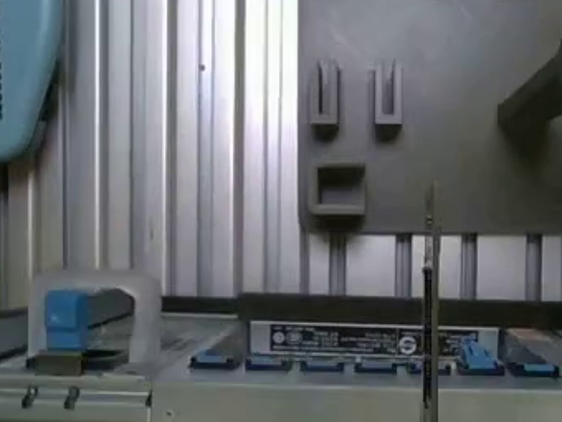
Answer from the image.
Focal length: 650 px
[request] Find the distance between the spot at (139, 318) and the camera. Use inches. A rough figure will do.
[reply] 10 in
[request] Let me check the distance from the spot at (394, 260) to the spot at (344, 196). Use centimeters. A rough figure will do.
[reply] 5 cm
